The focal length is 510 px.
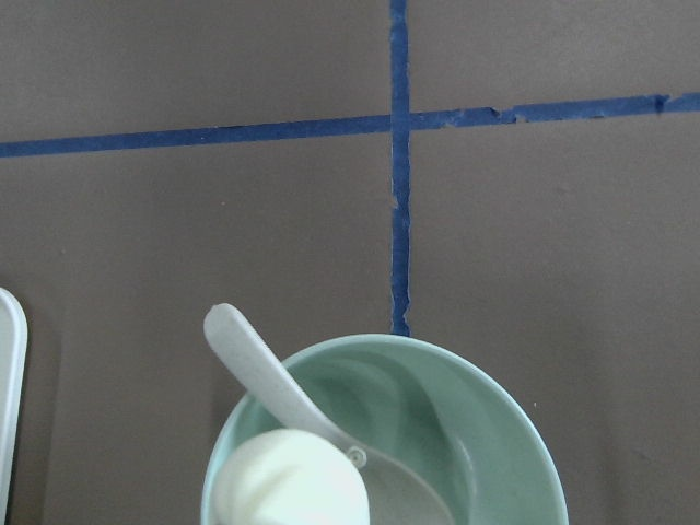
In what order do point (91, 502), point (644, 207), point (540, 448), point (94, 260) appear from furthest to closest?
point (94, 260) > point (91, 502) > point (644, 207) > point (540, 448)

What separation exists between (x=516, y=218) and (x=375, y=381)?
0.11 metres

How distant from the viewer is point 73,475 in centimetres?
27.2

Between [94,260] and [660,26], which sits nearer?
[660,26]

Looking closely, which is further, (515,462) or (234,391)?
(234,391)

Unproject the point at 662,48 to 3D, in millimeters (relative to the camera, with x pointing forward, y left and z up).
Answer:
(254, -157, 107)

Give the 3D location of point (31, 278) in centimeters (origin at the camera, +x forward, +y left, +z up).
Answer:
(29.9, 19.0, -1.0)

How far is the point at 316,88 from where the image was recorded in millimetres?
285

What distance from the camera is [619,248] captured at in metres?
0.24

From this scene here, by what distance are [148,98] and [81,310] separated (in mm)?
130

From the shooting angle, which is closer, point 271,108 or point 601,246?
point 601,246

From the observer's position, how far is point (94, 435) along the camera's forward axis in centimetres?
27.4

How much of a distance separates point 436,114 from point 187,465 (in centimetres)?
22.6

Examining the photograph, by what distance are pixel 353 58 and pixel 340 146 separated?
52mm

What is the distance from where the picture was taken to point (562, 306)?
0.24 m

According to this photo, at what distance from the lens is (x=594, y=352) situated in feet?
0.78

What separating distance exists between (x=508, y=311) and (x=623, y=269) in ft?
0.19

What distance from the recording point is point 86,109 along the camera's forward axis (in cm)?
31.1

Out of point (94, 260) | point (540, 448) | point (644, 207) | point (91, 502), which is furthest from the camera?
point (94, 260)

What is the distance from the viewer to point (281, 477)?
6.91 inches

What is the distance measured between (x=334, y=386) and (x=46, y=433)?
0.17 m

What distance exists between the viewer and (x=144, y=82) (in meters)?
0.31

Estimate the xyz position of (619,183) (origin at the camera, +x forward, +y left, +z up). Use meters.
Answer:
(0.248, -0.131, 0.038)
